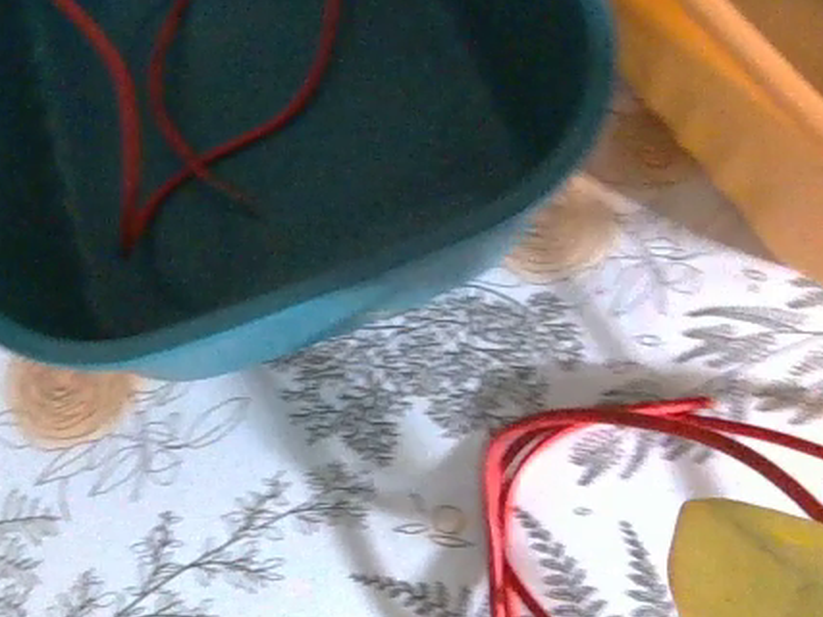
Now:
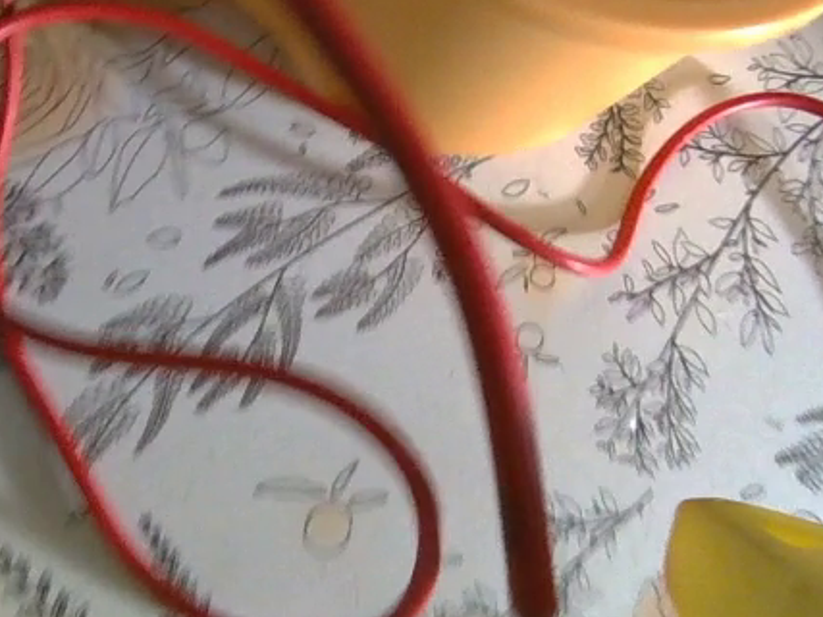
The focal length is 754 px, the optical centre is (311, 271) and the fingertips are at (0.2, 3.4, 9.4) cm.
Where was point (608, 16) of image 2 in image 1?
out of view
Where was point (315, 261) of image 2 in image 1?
[757, 370]
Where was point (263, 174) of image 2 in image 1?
[722, 304]
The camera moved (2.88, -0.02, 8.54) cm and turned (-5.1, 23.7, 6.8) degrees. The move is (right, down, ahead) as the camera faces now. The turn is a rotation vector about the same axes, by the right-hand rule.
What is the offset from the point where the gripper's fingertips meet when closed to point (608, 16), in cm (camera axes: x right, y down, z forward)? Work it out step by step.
In image 1: out of view, so can't triangulate
Depth by eye ≈ 8.3 cm
Right of the camera = (x - centre x) · depth / focal length = (608 - 311) · 8.3 / 754 = 3.3 cm
Down from the camera = (y - centre y) · depth / focal length = (16 - 271) · 8.3 / 754 = -2.8 cm
Offset = (right, down, depth) - fingertips = (3.3, -2.8, 8.3) - (0.2, 3.4, 9.4) = (3.1, -6.2, -1.1) cm
Would the fingertips close on that exact spot? no
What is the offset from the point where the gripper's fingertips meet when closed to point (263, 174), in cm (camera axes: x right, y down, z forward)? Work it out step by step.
In image 1: (722, 304)
Lens distortion: small
Corrected for the turn = (722, 304) rotated by (5.1, -23.7, -6.8) degrees = (374, 210)
Disparity in x = 374 - 263 = 111 px
Pixels from centre = 374 - 311 = 63 px
Depth = (focal length · move right - pixels from centre · move ahead) / disparity = (754 · 2.88 - 63 · 8.54) / 111 = (2171.52 - 538.02) / 111 = 1633.5 / 111 = 14.7 cm
Right of the camera = (x - centre x) · depth / focal length = (263 - 311) · 14.7 / 754 = -0.9 cm
Down from the camera = (y - centre y) · depth / focal length = (174 - 271) · 14.7 / 754 = -1.9 cm
Offset = (right, down, depth) - fingertips = (-0.9, -1.9, 14.7) - (0.2, 3.4, 9.4) = (-1.1, -5.3, 5.3) cm
Would the fingertips close on that exact spot? no
